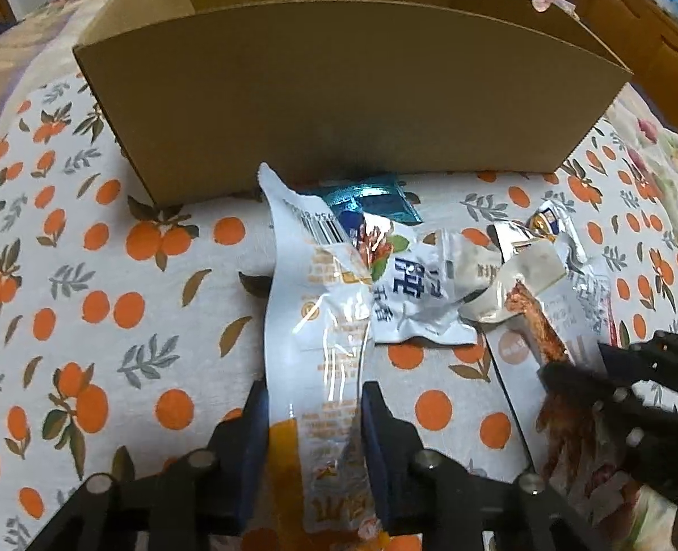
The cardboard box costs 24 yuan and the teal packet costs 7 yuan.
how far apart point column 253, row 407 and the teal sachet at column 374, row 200 ~5.4 in
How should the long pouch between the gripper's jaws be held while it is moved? Grip it gently but firmly so the packaging doesn't slip or tear.
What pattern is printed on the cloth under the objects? It has round orange fruits and sprigs of leaves on a pale background.
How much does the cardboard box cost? 24 yuan
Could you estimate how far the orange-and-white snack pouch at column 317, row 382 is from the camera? ~4.4 in
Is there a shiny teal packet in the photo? Yes, there is.
